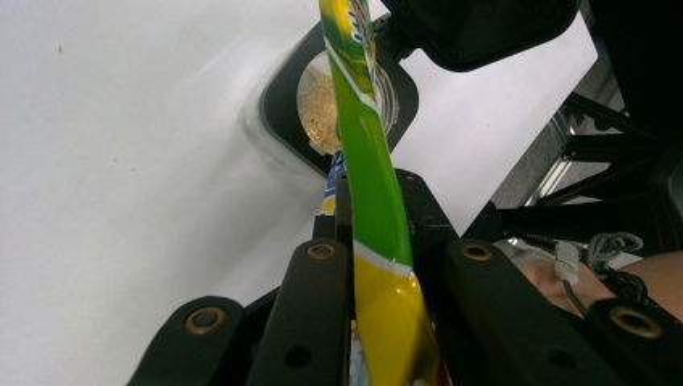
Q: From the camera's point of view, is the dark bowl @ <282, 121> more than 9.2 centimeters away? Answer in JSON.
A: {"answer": true}
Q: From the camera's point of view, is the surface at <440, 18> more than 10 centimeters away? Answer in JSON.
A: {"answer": true}
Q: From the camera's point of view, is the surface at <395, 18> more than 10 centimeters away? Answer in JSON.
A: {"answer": true}
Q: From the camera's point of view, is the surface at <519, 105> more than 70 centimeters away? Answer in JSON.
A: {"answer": false}
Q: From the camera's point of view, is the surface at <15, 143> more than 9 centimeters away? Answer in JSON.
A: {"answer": true}
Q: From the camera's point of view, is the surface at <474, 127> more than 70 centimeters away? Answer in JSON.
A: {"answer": false}
